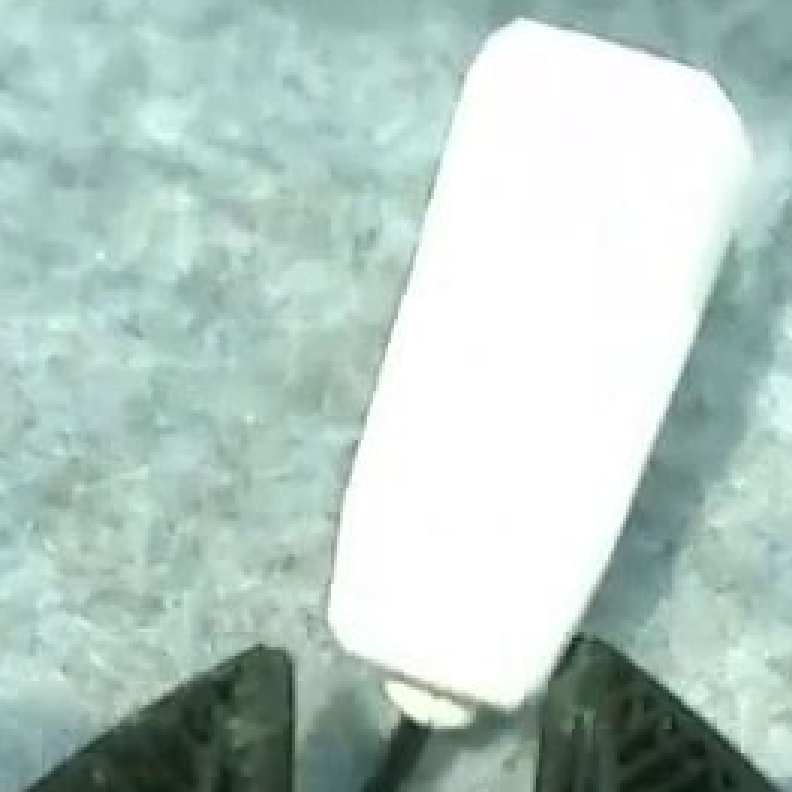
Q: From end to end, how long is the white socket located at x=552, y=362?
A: 64mm.
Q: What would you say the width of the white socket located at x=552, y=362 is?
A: 24mm.
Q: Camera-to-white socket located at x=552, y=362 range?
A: 110mm.
